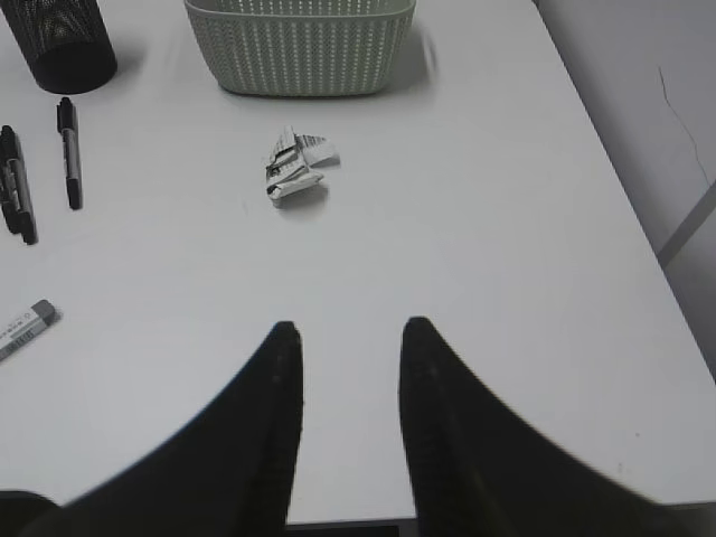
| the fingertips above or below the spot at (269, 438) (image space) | above |
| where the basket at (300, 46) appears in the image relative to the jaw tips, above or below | above |
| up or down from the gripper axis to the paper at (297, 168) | down |
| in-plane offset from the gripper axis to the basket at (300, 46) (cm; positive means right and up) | (-3.9, 3.6) |
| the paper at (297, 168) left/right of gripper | left |
